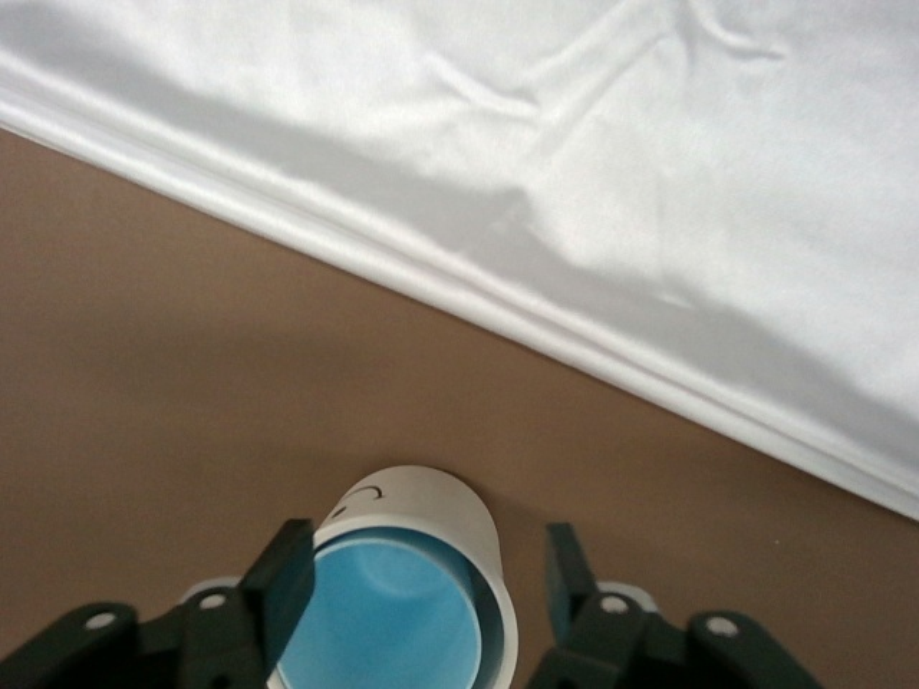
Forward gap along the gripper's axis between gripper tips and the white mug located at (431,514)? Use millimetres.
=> Counting only the direction the gripper points, the white mug located at (431,514) is ahead of the jaw tips by 43 millimetres.
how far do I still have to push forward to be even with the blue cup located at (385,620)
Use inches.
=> Along the tool axis, the blue cup located at (385,620) sits beyond the tool tip by 1.8 inches.
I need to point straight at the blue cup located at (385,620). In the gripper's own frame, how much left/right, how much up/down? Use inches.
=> The sideways and vertical offset from the gripper's axis to the blue cup located at (385,620) is 0.8 inches to the left and 1.8 inches down.
